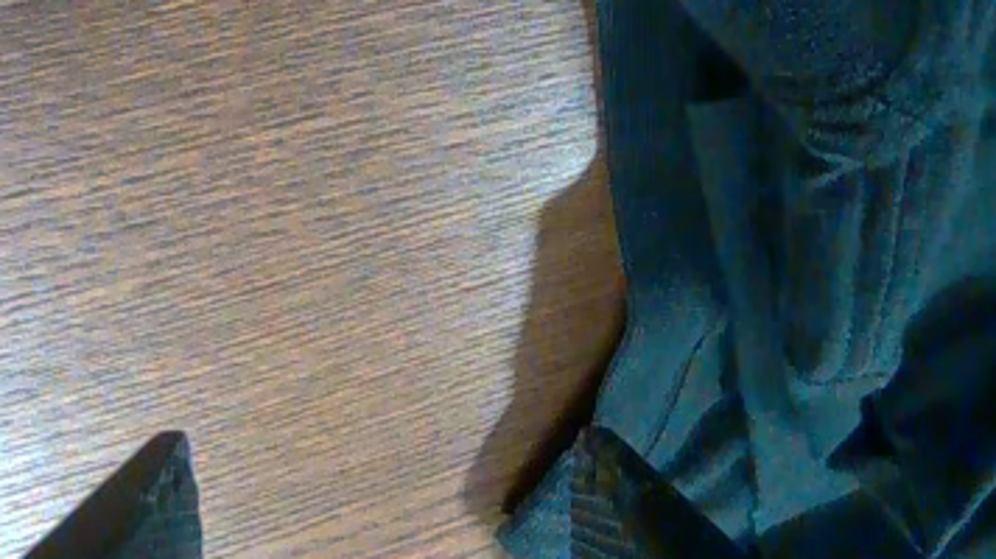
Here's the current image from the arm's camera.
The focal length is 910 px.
### Which direction, left or right, aligns the end effector with the fabric near x=944, y=57?
right

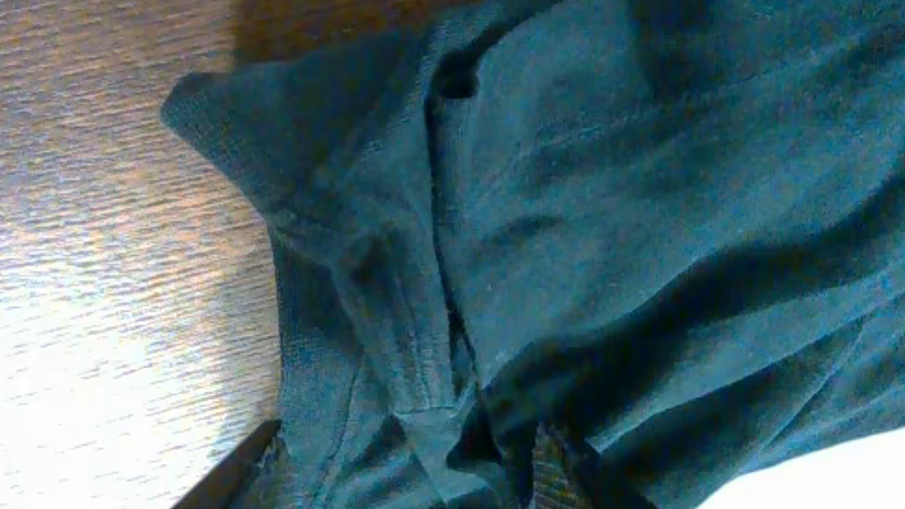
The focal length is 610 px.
### Which direction, left or right, aligns the end effector with the fabric near x=629, y=195?
right

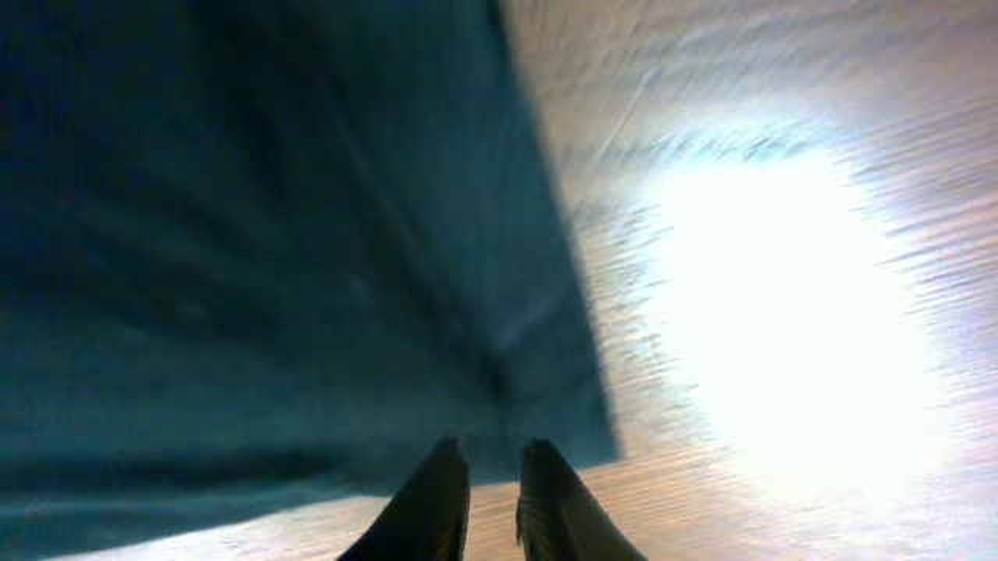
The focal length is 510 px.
### Which direction, left or right, aligns the end effector with the dark fabric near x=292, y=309?
left

